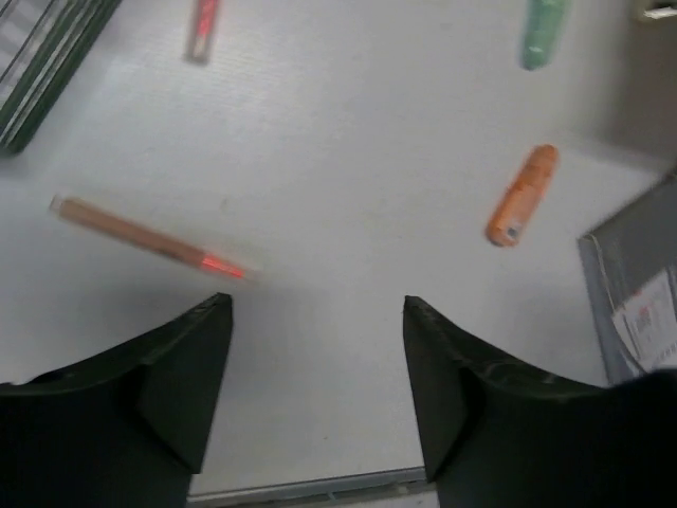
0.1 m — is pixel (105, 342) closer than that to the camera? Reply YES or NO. NO
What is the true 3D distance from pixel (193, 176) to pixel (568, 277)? approx. 0.330 m
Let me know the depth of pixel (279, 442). approx. 0.302 m
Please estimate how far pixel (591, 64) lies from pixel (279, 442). approx. 0.379 m
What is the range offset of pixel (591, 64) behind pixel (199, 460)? approx. 0.212 m
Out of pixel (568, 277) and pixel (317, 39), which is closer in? pixel (317, 39)
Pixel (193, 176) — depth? approx. 0.238 m
